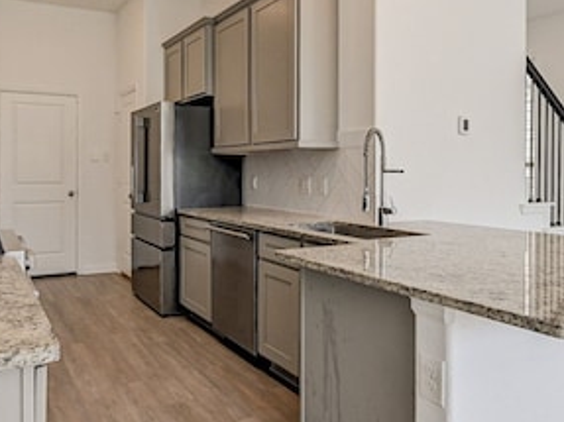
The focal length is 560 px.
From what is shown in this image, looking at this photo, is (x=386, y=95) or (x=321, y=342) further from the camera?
(x=386, y=95)

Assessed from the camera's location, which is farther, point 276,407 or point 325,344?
point 276,407

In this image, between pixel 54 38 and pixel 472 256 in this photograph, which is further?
pixel 54 38

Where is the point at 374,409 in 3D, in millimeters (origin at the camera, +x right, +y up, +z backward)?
(276, -614, -1814)

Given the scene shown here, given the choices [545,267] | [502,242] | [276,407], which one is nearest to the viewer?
[545,267]

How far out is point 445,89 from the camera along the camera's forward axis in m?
3.68

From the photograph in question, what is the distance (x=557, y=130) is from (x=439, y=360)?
4451 millimetres

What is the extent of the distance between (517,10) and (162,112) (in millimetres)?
2673

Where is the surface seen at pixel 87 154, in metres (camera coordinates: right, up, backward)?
(-2.22, 0.65, -6.07)

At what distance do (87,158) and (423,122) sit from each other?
3961 millimetres

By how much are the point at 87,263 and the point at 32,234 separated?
68 cm

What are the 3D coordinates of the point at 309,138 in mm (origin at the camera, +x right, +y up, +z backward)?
(157, 467, -3534)

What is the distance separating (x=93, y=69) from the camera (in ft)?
19.7

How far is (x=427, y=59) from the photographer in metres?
3.57

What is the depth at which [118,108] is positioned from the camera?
6.05 meters

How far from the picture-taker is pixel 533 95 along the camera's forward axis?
4874 millimetres

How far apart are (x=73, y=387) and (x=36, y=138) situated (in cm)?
364

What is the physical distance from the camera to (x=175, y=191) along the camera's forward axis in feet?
14.4

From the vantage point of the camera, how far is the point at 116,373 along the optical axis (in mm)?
3187

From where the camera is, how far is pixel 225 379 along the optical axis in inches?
125

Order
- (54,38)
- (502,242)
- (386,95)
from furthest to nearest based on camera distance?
(54,38) → (386,95) → (502,242)

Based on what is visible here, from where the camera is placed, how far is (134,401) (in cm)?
284

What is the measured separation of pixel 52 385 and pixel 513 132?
3.41 m
